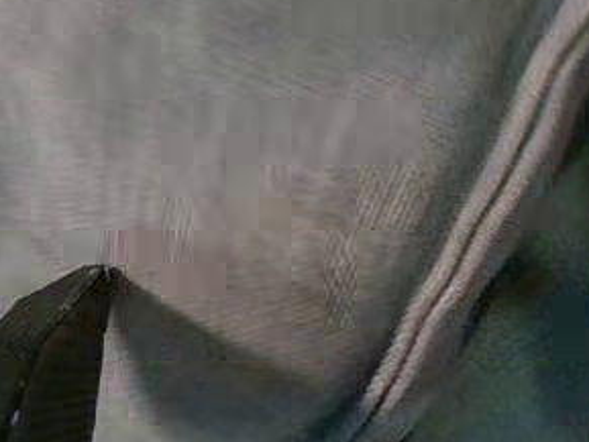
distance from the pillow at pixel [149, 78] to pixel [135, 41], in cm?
Around 0.5 cm, point to point.

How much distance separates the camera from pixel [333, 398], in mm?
Pixel [333, 398] sits about 109 mm away.

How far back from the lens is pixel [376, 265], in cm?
9.6 cm.

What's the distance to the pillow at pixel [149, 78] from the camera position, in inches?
I'd say 3.9 in.

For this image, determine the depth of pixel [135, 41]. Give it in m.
It's 0.097 m away.

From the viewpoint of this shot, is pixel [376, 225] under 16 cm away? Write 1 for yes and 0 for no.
1

